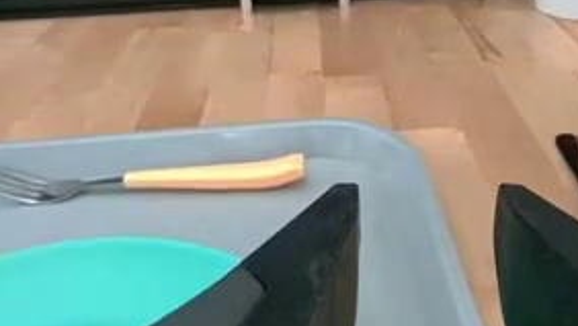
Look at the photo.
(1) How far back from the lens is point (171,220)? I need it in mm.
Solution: Around 403 millimetres
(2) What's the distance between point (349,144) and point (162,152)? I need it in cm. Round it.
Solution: Around 12 centimetres
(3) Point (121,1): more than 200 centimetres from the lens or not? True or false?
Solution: False
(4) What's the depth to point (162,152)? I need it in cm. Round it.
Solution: Around 44 centimetres
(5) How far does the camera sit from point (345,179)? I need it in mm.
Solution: Around 426 millimetres
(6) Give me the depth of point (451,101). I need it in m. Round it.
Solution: Around 0.51 metres
